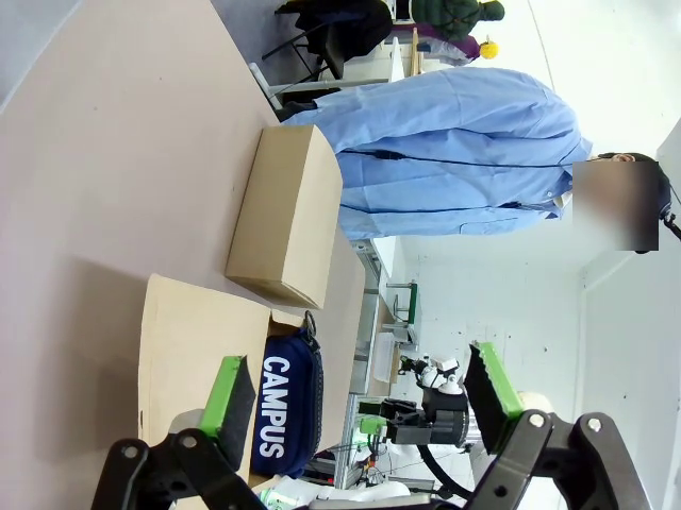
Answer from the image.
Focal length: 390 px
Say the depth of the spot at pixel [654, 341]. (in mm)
1820 millimeters
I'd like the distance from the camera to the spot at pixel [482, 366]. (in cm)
12 centimeters
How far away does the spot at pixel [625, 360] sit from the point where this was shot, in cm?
213 centimeters
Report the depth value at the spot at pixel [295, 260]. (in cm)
51 centimeters
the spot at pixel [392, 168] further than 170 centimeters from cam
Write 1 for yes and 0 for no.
0
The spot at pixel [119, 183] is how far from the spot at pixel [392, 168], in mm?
575 millimeters
